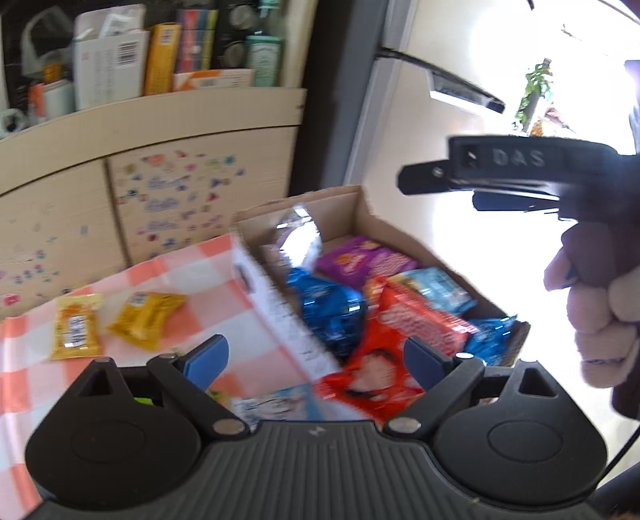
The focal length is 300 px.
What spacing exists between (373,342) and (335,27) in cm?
46.1

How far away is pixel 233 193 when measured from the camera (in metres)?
0.400

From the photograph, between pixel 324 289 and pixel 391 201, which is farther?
pixel 391 201

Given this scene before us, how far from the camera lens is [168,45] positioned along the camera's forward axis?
23.3 cm

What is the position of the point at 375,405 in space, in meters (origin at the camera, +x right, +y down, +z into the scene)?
(0.038, 0.088, 0.174)

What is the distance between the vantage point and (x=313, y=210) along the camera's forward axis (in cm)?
36.4

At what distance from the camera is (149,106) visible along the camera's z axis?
0.247 m

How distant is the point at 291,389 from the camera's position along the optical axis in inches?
9.80

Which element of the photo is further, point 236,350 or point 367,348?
point 236,350

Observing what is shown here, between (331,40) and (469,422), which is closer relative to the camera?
(469,422)

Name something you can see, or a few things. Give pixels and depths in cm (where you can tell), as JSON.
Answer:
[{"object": "checked cloth", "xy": [193, 276], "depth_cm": 34.6}, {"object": "light blue packet", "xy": [436, 287], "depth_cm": 29.8}, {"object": "silver packet", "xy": [297, 240], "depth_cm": 32.1}, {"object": "red snack packet", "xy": [400, 343]}, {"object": "printed packet", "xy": [275, 403], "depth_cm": 23.1}, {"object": "purple packet", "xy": [359, 259], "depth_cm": 34.8}]

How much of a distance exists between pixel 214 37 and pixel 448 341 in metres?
0.447

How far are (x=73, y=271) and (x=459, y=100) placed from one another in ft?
2.155

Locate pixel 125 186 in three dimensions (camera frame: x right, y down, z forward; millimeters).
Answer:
(-220, -95, 283)

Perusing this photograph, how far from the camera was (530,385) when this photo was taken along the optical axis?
7.1 cm

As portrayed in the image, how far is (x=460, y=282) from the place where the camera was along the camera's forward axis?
0.314 m

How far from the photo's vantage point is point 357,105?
39.8 centimetres

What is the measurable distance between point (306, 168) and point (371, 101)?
0.622 feet
